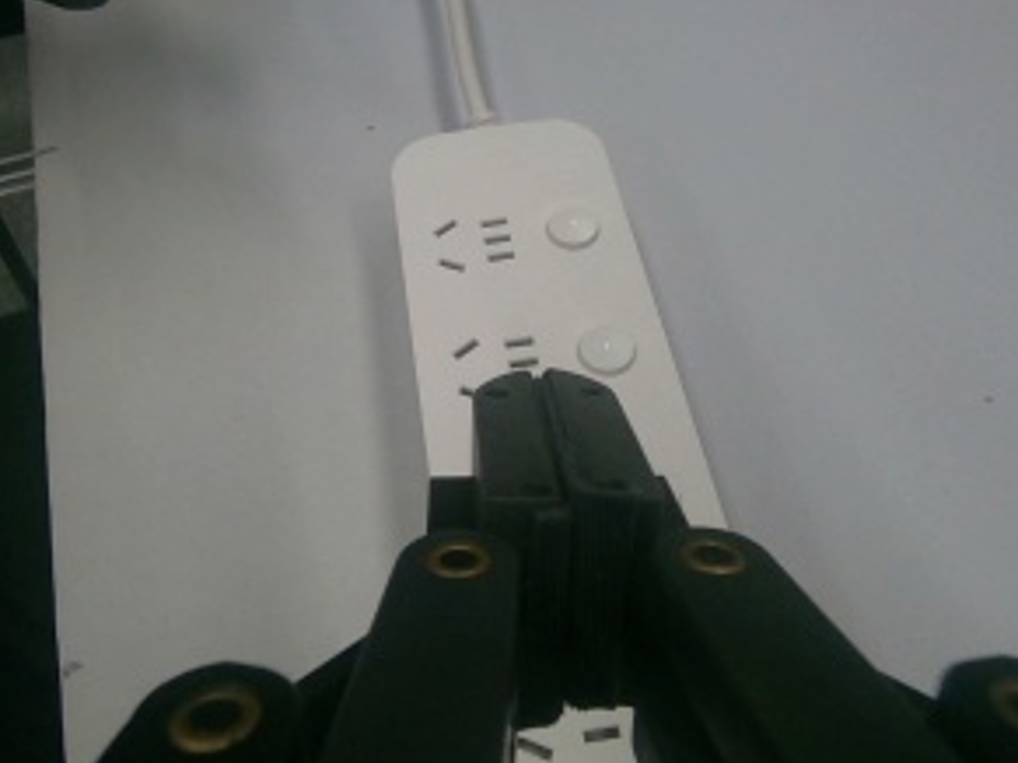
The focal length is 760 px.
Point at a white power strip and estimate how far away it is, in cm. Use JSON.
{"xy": [522, 271], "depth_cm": 21.6}
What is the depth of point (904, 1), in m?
0.314
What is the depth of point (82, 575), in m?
0.210
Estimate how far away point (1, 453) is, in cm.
33.7
